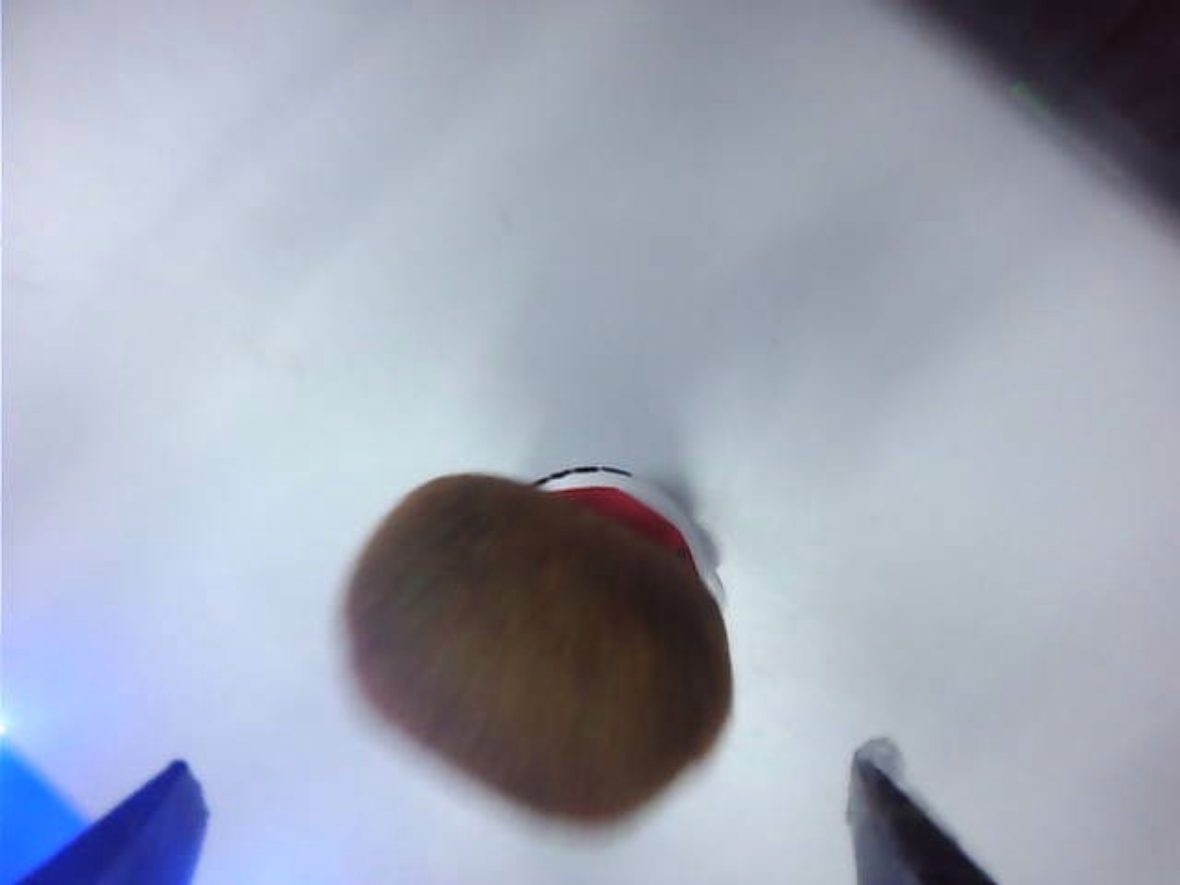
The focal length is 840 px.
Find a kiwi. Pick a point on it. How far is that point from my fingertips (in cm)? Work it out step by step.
Where the fingertips would meet: pixel (522, 766), depth ≈ 9.6 cm
Kiwi: pixel (537, 646), depth ≈ 13.1 cm
Ahead = object depth − fingertip depth = 13.1 − 9.6 = 3.5 cm
Right of the fingertips ≈ -0.1 cm
Down from the fingertips ≈ -0.5 cm
Straight-line distance = √(ahead² + right² + down²) = √(3.5² + (-0.1)² + (-0.5)²) = 3.5 cm
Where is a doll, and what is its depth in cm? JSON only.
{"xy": [637, 507], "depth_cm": 19.5}
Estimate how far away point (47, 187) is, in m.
0.235
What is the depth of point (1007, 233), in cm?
21.4
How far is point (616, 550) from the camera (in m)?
0.146
